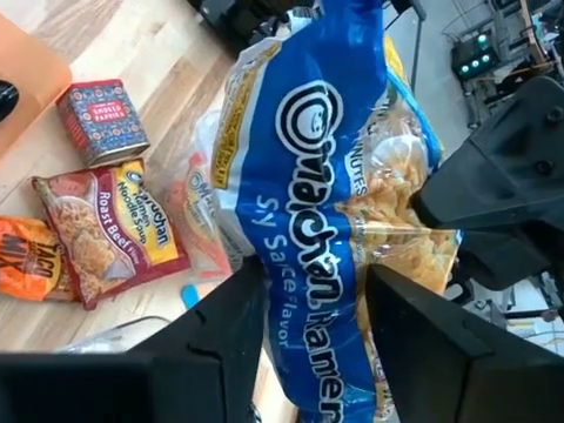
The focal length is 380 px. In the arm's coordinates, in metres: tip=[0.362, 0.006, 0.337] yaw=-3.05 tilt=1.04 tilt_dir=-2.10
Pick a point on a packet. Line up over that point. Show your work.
Packet: pixel (335, 176)
Where the gripper would land: (14, 346)
Offset right in the picture ~ -0.014 m (measured in the arm's xy plane; from this camera angle, the point appears right of the landing spot)
Offset up in the picture ~ 0.020 m
Picture right, in the arm's axes = (cos(yaw), sin(yaw)) = (cos(-3.05), sin(-3.05)) = (-0.996, -0.091)
Picture up, in the arm's axes = (-sin(yaw), cos(yaw)) = (0.091, -0.996)
Move = offset right * picture right + offset up * picture up = -0.014 * (-0.996, -0.091) + 0.020 * (0.091, -0.996) = (0.016, -0.019) m
New position = tip + move = (0.362, 0.006) + (0.016, -0.019) = (0.378, -0.013) m
Length of the move = sqrt(0.016**2 + (-0.019)**2) = 0.025 m
Lined up before the move (within 0.02 m)? 0.025 >= 0.02, so no
